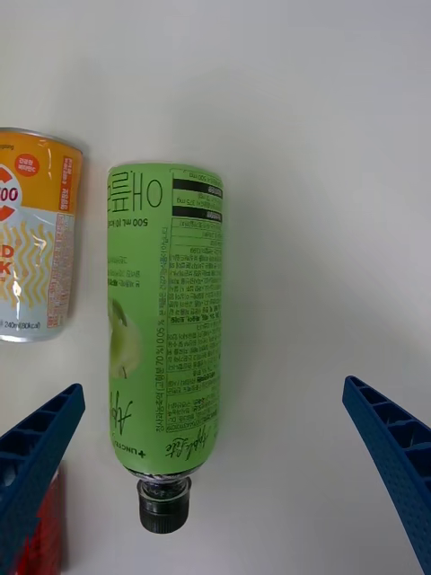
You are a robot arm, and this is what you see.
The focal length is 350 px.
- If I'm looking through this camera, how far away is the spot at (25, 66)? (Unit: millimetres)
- Approx. 267 millimetres
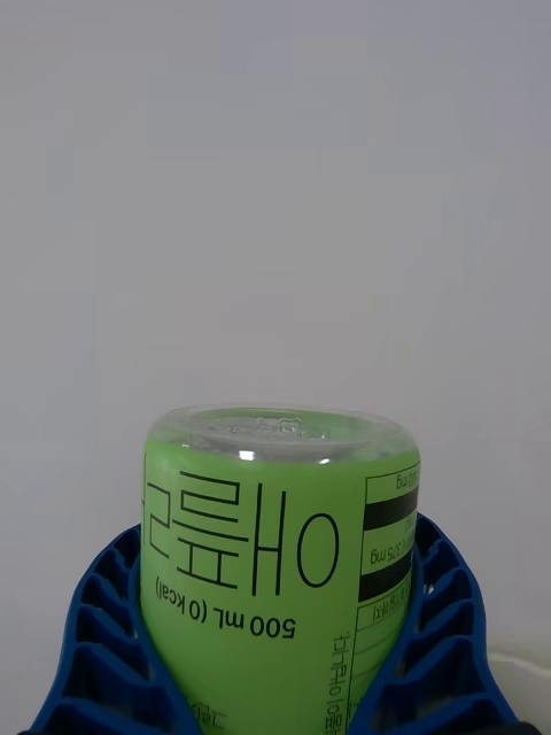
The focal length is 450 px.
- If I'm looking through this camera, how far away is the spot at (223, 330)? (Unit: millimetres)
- Approx. 375 millimetres
